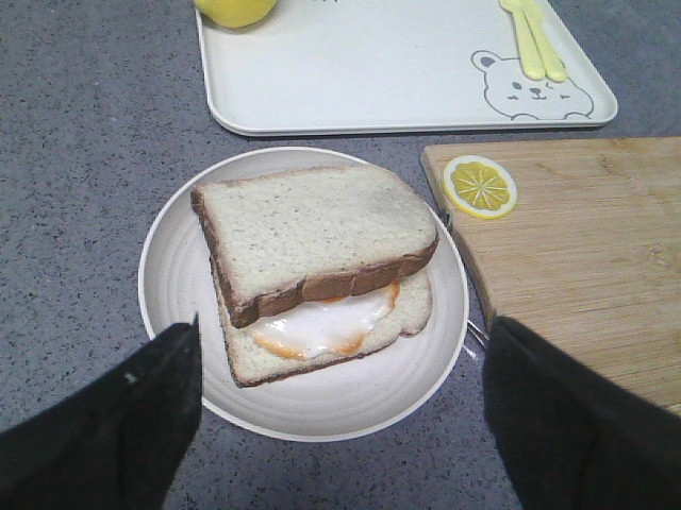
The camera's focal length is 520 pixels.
distance camera the point at (66, 217)
(a) 0.529 meters
(b) 1.325 meters
(c) 0.334 meters
(d) 0.837 meters
Answer:
(c) 0.334 meters
Am I right that the point at (563, 483) is closer to the camera than the point at (258, 132), or not?
(a) Yes
(b) No
Answer:
(a) Yes
What distance separates the point at (28, 164) from the camera?
(a) 0.082 meters
(b) 0.350 meters
(c) 0.040 meters
(d) 0.170 meters
Answer:
(b) 0.350 meters
Camera-to-point at (524, 204) range?
(a) 0.669 meters
(b) 1.127 meters
(c) 1.901 meters
(d) 0.397 meters
Answer:
(d) 0.397 meters
What is the distance between the camera and the point at (299, 49)?
(a) 0.469 meters
(b) 0.269 meters
(c) 0.819 meters
Answer:
(a) 0.469 meters
what depth is the point at (594, 101) at
(a) 0.307 meters
(b) 0.819 meters
(c) 0.188 meters
(d) 0.502 meters
Answer:
(d) 0.502 meters
